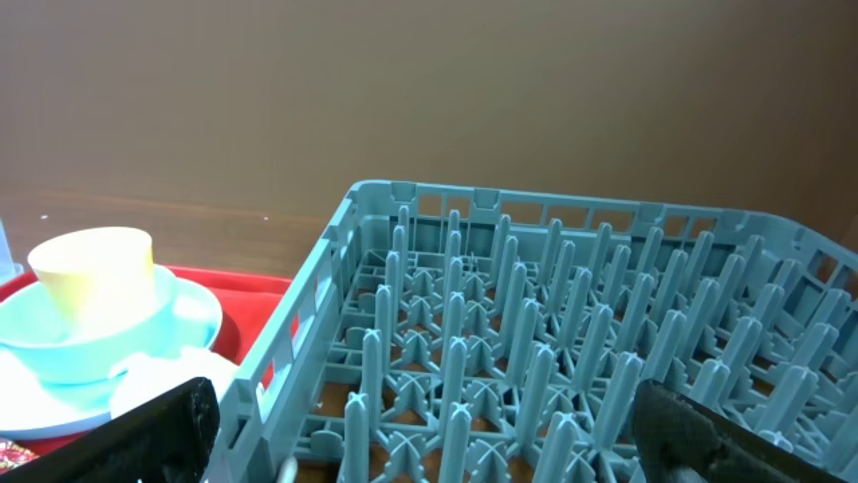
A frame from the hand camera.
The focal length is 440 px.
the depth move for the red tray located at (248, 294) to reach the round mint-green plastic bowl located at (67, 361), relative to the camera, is closer
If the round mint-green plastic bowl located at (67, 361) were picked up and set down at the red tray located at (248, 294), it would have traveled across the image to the right.
